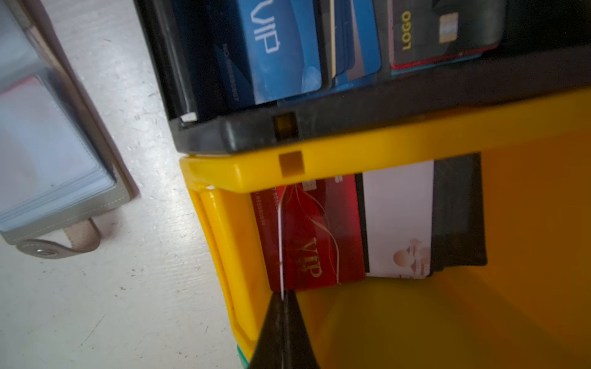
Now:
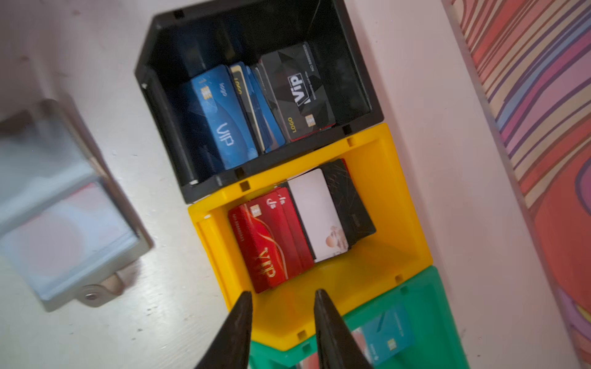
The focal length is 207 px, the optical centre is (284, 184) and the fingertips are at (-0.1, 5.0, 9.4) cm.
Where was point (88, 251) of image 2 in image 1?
[44, 184]
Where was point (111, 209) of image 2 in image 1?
[70, 128]
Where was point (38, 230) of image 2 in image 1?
out of view
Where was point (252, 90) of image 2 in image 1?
out of view
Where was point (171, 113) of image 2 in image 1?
out of view
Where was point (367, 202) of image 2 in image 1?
[491, 214]
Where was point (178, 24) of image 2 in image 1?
out of view
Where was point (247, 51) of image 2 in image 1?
out of view
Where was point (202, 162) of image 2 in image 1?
[216, 77]
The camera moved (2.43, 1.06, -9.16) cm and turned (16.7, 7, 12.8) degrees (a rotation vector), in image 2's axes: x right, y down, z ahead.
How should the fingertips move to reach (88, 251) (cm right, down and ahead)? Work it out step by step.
Match in image 1: (44, 184)
Lens distortion: small
With the camera's turn undone = (44, 184) rotated by (-16.7, -7, -12.8) degrees = (-39, 325)
Shift in x = -39 − 88 = -127 px
Pixels from centre = -39 − 284 = -323 px
Depth = (focal length × move right − pixels from centre × move ahead) ÷ shift = (207 × 2.43 − (-323) × (-9.16)) ÷ (-127) = (503.01 − 2958.68) ÷ (-127) = -2455.67 ÷ (-127) = 19.3 cm
Right of the camera ≈ -18.3 cm
Down from the camera ≈ 5.9 cm
From the fingertips = (right, down, depth) − fingertips = (-18.3, 5.9, 19.3) − (-0.1, 5.0, 9.4) = (-18.2, 0.9, 9.9) cm
Between the fingers? no
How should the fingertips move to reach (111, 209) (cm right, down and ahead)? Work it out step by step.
Match in image 1: (70, 128)
Lens distortion: small
With the camera's turn undone = (70, 128) rotated by (-16.7, -7, -12.8) degrees = (9, 244)
Shift in x = 9 − 111 = -102 px
Pixels from centre = 9 − 284 = -275 px
Depth = (focal length × move right − pixels from centre × move ahead) ÷ shift = (207 × 2.43 − (-275) × (-9.16)) ÷ (-102) = (503.01 − 2519) ÷ (-102) = -2015.99 ÷ (-102) = 19.8 cm
Right of the camera = (x − centre x) × depth ÷ focal length = (111 − 284) × 19.8 ÷ 207 = -16.5 cm
Down from the camera = (y − centre y) × depth ÷ focal length = (209 − 184) × 19.8 ÷ 207 = 2.4 cm
From the fingertips = (right, down, depth) − fingertips = (-16.5, 2.4, 19.8) − (-0.1, 5.0, 9.4) = (-16.4, -2.6, 10.4) cm
Between the fingers? no
